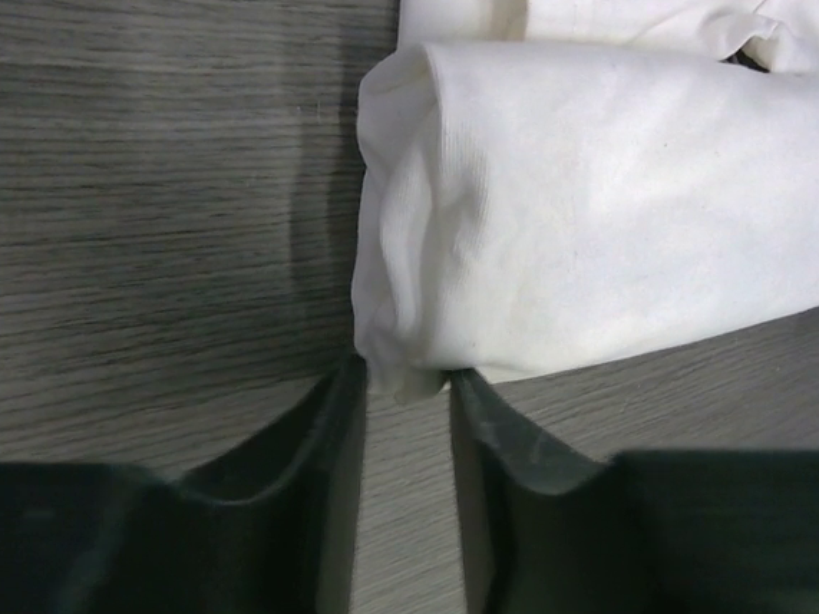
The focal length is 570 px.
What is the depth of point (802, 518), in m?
0.03
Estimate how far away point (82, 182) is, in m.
0.11
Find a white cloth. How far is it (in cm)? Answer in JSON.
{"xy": [575, 207], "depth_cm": 13.1}
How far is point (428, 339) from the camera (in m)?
0.13
